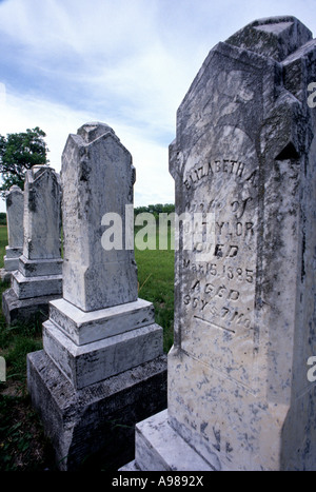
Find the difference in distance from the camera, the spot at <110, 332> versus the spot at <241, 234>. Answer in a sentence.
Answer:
The spot at <110, 332> sits 2.2 ft further back.
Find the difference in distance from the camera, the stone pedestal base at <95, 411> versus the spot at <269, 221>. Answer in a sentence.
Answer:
The stone pedestal base at <95, 411> sits 1.8 ft further back.
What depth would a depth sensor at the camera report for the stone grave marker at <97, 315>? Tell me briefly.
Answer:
5.7 ft or so.
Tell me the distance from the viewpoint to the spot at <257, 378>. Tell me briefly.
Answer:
Roughly 3.4 ft.
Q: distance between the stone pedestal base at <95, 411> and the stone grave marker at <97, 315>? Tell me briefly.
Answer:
About 1.5 ft apart.
